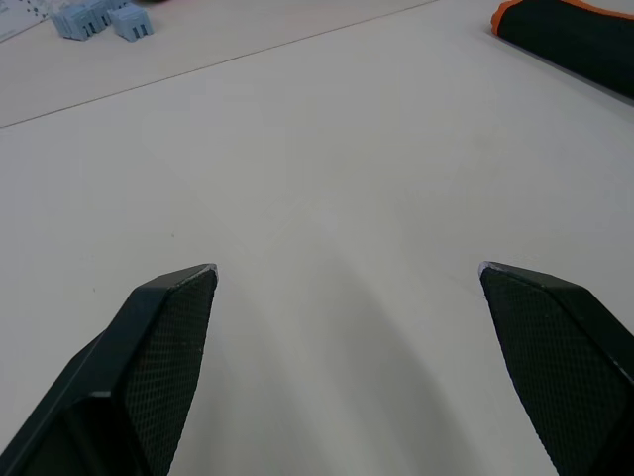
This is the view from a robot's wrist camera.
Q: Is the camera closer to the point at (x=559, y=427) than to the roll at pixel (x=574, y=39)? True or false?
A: True.
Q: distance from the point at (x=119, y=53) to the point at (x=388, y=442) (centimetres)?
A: It comes to 35.4 centimetres.
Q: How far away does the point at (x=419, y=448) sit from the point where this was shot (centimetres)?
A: The point at (x=419, y=448) sits about 11.4 centimetres away.
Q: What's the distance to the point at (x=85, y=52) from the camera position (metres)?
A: It's about 0.333 metres away.
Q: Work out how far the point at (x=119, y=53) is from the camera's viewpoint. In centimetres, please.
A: 32.4 centimetres.
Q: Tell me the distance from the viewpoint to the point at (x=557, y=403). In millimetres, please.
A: I'd say 71 millimetres.
